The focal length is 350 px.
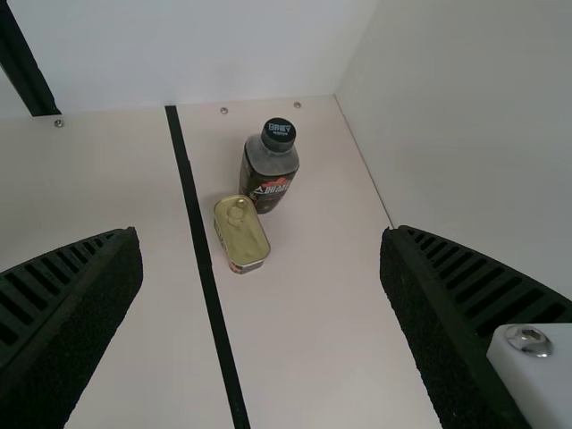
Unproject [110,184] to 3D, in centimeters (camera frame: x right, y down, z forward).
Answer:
(-25.9, -4.3, 51.3)

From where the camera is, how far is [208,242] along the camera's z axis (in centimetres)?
50.7

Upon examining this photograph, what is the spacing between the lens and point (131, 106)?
0.576 metres

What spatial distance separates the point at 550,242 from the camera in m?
0.355

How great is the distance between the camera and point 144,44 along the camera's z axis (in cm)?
48.4

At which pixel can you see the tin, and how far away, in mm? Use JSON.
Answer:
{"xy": [241, 234], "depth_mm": 475}

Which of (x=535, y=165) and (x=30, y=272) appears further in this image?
(x=535, y=165)

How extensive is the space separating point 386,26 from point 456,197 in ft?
0.908

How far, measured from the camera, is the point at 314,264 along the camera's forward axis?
0.528 meters

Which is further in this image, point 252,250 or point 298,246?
point 298,246

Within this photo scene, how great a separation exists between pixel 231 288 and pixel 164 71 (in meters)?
0.344

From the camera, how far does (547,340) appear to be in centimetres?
6.0

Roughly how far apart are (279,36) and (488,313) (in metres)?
0.553

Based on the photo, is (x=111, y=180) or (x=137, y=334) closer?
(x=137, y=334)

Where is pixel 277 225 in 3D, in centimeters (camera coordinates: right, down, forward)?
(-1.4, 1.8, 54.4)

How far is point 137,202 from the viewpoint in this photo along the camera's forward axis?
510 mm

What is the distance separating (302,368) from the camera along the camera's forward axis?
1.501 ft

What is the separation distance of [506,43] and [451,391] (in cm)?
40.8
